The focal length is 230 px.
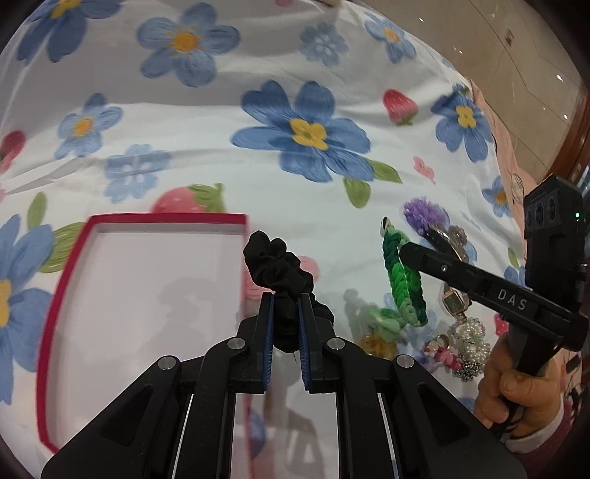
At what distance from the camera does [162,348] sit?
0.543 ft

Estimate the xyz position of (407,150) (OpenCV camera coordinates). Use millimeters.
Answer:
(309, -231, 480)

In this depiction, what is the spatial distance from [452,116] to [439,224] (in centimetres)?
43.4

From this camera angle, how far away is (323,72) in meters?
0.374

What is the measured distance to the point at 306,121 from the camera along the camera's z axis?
40.1cm

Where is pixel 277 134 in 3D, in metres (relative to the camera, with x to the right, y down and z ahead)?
(-0.013, -0.193, 0.375)

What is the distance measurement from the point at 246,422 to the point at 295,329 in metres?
0.108

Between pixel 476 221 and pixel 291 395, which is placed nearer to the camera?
pixel 291 395

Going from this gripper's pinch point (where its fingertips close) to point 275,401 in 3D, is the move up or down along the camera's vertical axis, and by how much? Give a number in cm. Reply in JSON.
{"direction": "down", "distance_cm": 9.6}

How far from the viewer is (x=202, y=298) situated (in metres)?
0.204

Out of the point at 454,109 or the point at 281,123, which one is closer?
the point at 281,123

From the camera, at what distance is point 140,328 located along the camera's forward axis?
6.76 inches

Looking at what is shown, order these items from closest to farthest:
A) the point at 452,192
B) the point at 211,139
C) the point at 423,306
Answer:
the point at 423,306, the point at 211,139, the point at 452,192

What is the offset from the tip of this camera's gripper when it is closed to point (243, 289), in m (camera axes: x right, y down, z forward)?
(-0.039, 0.011, 0.085)

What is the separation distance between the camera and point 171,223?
238 millimetres

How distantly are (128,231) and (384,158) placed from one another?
0.484m

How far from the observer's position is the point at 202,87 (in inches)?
12.27

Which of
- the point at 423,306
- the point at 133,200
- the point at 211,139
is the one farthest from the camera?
the point at 211,139

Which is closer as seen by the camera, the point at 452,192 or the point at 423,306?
the point at 423,306

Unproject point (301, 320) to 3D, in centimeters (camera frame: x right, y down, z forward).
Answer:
(0.8, 3.5, 9.8)

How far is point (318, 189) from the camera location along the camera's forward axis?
1.037 ft

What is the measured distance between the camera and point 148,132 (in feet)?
0.962

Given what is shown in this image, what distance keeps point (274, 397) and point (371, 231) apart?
23.7 cm

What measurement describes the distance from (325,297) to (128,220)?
0.244 m

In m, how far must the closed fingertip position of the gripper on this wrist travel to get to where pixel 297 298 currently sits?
0.013

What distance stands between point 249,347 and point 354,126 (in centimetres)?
50.0

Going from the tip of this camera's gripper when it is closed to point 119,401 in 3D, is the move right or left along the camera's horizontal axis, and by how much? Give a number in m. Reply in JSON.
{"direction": "left", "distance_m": 0.049}
